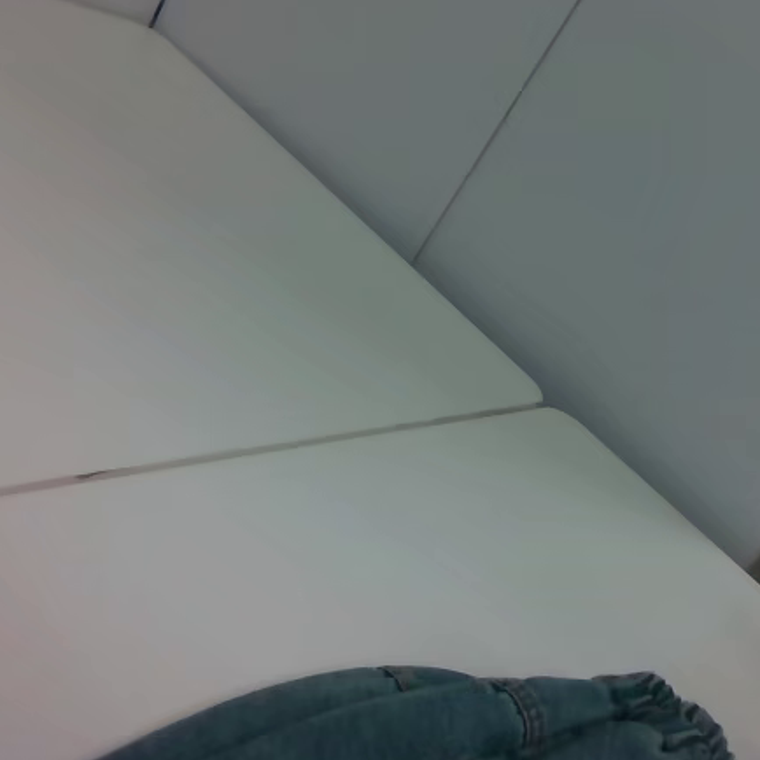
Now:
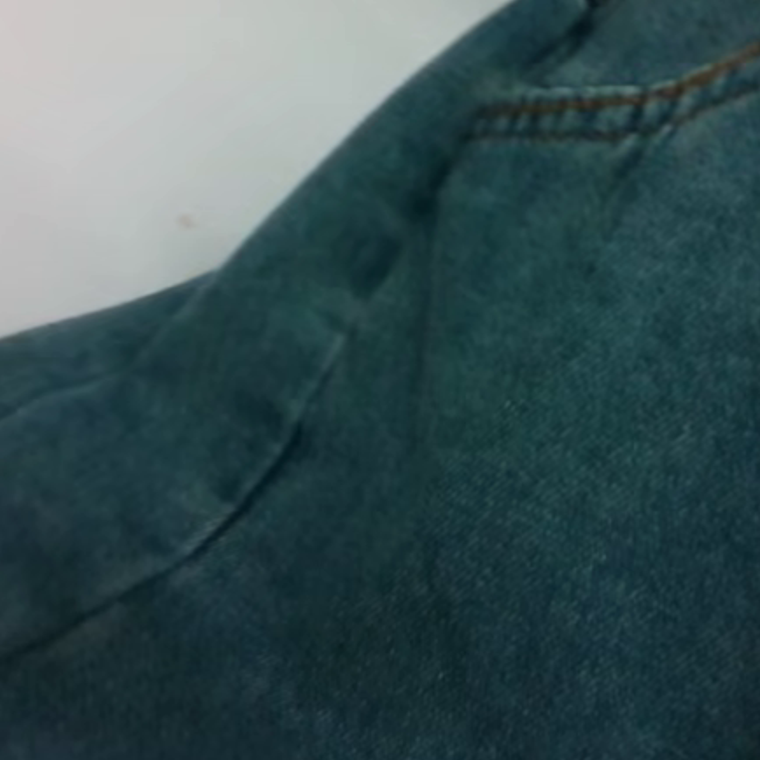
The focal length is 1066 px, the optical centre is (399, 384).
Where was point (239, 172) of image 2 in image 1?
[432, 624]
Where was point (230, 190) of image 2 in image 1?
[429, 639]
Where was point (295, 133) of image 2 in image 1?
[459, 588]
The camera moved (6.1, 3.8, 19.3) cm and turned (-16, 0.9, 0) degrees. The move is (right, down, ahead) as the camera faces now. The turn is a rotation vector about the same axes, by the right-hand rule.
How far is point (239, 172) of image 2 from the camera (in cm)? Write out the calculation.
Match in image 1: (432, 624)
Lens distortion: small
Without the rotation = (432, 624) rotated by (16, -0.9, 0) degrees = (415, 322)
Disparity in x = 415 − 239 = 176 px
Pixels from centre = 415 − 399 = 16 px
Depth = (focal length × move right − pixels from centre × move ahead) / disparity = (1066 × 6.1 − 16 × 19.3) / 176 = (6502.6 − 308.8) / 176 = 6193.8 / 176 = 35.2 cm
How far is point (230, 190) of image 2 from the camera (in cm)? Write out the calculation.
Match in image 1: (429, 639)
Lens distortion: small
Without the rotation = (429, 639) rotated by (16, -0.9, 0) degrees = (412, 337)
Disparity in x = 412 − 230 = 182 px
Pixels from centre = 412 − 399 = 13 px
Depth = (focal length × move right − pixels from centre × move ahead) / disparity = (1066 × 6.1 − 13 × 19.3) / 182 = (6502.6 − 250.9) / 182 = 6251.7 / 182 = 34.4 cm
